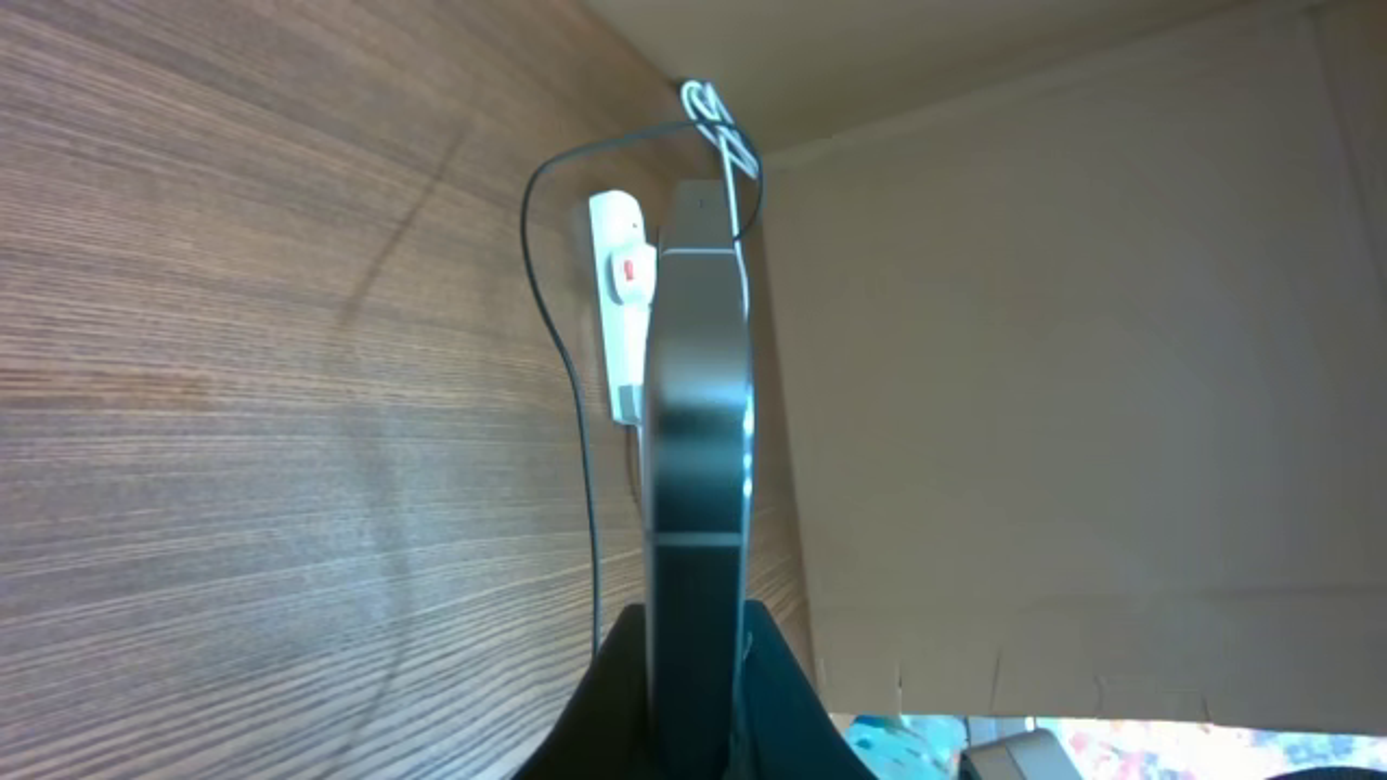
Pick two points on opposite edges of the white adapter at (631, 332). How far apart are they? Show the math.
True size ~ 20.0 cm
Endpoints: (619, 190), (639, 417)
Size in the image = sqrt((639 - 619)**2 + (417 - 190)**2) = 228 px
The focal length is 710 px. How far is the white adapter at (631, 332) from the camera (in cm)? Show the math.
Depth = focal length * true size / size in the image = 710 * 20.0 / 228 = 62.3 cm
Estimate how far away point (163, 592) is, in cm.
28.9
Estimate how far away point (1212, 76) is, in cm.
78.2
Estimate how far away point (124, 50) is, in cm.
30.6
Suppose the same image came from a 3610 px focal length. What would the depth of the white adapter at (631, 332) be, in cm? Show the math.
Depth = focal length * true size / size in the image = 3610 * 20.0 / 228 = 316.7 cm
